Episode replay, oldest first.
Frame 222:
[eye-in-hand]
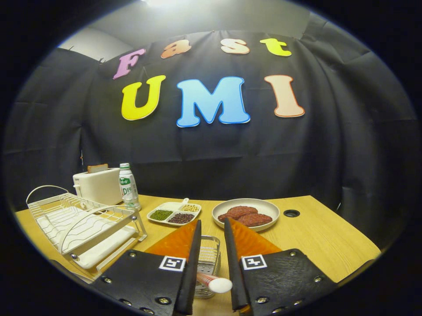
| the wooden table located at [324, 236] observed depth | 208 mm |
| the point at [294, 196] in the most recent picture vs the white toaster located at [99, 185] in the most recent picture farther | The point at [294, 196] in the most recent picture |
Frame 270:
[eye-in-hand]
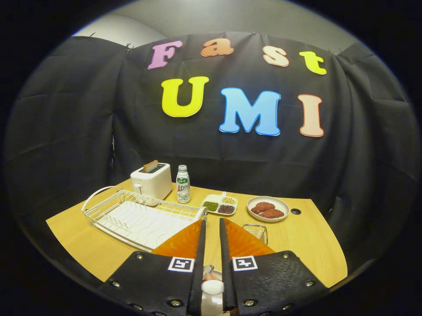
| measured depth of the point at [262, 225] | 478 mm |
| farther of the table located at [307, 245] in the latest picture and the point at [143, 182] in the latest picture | The point at [143, 182] in the latest picture |
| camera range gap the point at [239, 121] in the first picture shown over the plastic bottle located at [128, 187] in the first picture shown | 225 mm |
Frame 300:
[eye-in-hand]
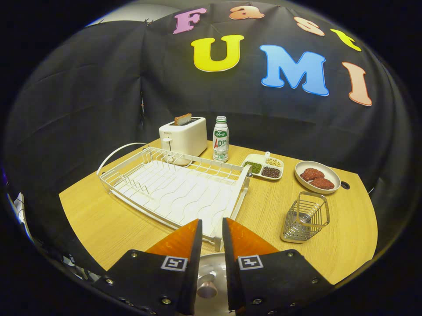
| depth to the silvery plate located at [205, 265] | 172 mm |
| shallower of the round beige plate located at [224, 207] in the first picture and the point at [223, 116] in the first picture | The round beige plate located at [224, 207] in the first picture |
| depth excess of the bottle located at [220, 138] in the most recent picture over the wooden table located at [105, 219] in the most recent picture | 239 mm |
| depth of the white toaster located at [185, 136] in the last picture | 494 mm |
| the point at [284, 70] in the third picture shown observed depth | 507 mm |
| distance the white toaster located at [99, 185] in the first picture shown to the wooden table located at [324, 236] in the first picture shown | 707 mm |
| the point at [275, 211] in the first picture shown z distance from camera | 375 mm |
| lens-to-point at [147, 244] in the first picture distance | 255 mm |
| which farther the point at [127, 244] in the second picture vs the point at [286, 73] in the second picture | The point at [286, 73] in the second picture |
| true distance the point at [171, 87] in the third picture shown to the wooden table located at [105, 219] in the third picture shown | 870 mm |
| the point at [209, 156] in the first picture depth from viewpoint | 667 mm |
